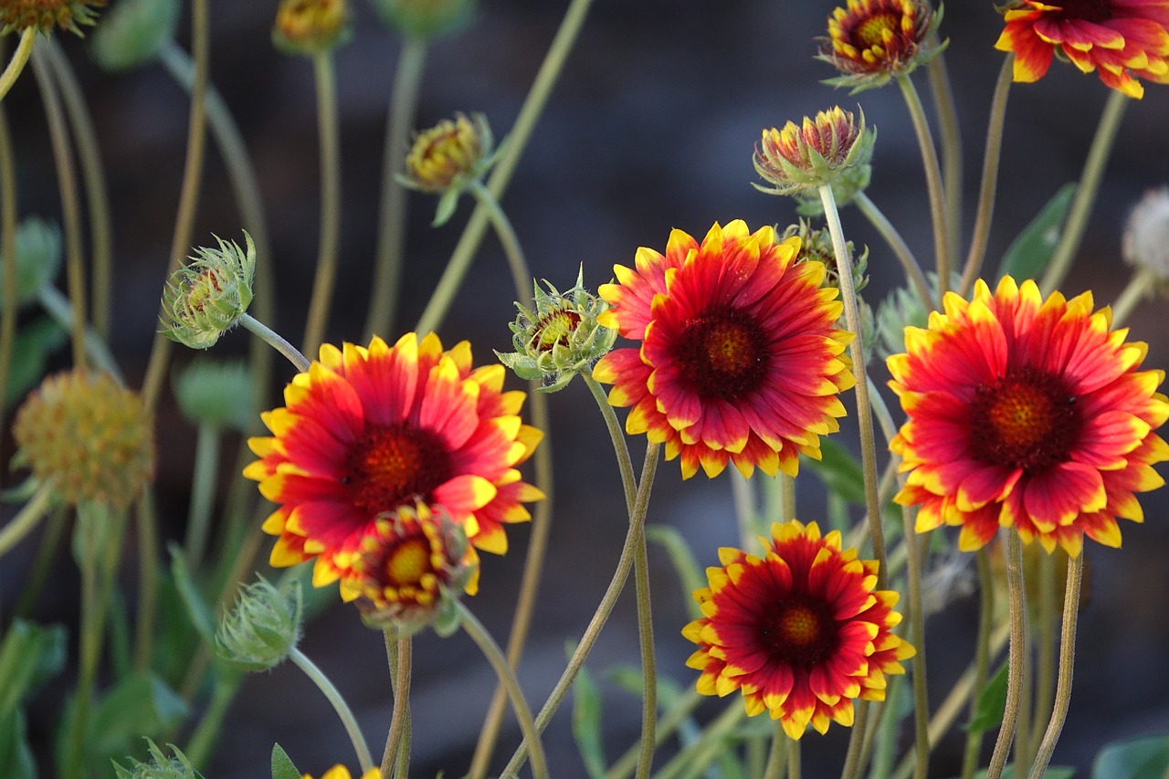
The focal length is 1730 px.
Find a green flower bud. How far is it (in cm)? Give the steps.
Location: (558, 336)
Endpoints: (518, 375), (599, 297)
Apparent size = √((599 − 518)² + (375 − 297)²) = 112 px
True size ≈ 2.7 cm
Distance = focal length × true size ÷ apparent size = 1730 × 2.7 ÷ 112 = 41.7 cm
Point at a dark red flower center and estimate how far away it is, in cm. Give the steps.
Location: (1024, 420)
Endpoints: (972, 423), (1079, 417)
Apparent size = √((1079 − 972)² + (423 − 417)²) = 107 px
True size ≈ 2.5 cm
Distance = focal length × true size ÷ apparent size = 1730 × 2.5 ÷ 107 = 40.4 cm
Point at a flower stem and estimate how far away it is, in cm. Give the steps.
Location: (862, 383)
Endpoints: (826, 186), (883, 586)
Apparent size = √((883 − 826)² + (586 − 186)²) = 404 px
True size ≈ 10.0 cm
Distance = focal length × true size ÷ apparent size = 1730 × 10.0 ÷ 404 = 42.8 cm
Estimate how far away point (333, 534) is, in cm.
39.5
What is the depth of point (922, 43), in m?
0.466
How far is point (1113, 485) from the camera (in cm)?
40.0
